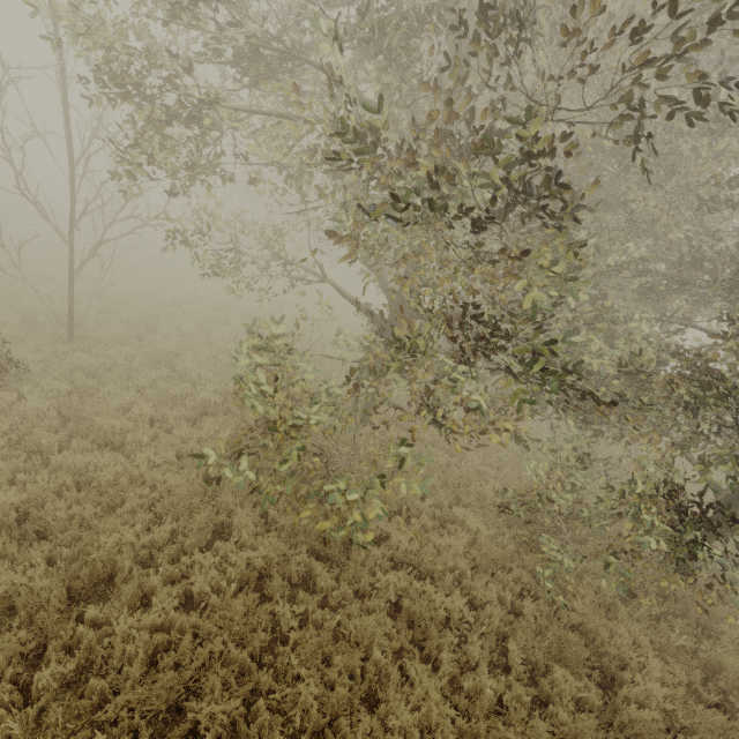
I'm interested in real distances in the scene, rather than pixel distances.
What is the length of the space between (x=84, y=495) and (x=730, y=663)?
34.3 feet

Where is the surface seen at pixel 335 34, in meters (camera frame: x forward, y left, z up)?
(3.36, 0.31, 3.05)

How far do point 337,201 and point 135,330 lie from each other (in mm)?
8968

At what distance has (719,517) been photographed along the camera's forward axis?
22.8 ft

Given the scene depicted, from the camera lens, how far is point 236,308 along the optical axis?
1697 cm

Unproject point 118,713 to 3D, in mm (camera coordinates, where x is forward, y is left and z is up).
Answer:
(3934, 2674, -3657)

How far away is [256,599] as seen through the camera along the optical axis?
201 inches

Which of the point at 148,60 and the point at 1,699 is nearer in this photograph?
the point at 1,699

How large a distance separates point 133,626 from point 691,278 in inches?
428

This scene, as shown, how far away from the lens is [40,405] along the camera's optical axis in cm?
732

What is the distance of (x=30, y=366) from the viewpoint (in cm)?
841

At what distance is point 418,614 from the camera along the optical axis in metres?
5.42

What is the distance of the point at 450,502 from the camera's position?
829 cm

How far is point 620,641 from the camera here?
5.96 metres

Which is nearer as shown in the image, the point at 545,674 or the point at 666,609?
the point at 545,674

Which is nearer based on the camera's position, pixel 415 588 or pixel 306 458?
pixel 415 588

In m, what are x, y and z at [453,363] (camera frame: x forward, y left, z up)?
(4.39, -0.99, 0.08)

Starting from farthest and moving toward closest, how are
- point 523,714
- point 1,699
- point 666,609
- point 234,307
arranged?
1. point 234,307
2. point 666,609
3. point 523,714
4. point 1,699

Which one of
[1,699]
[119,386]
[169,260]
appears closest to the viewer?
[1,699]

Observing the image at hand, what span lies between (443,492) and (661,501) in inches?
177

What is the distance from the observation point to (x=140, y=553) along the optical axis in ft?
17.7

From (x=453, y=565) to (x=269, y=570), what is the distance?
3.24 metres

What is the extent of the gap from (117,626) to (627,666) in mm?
7311
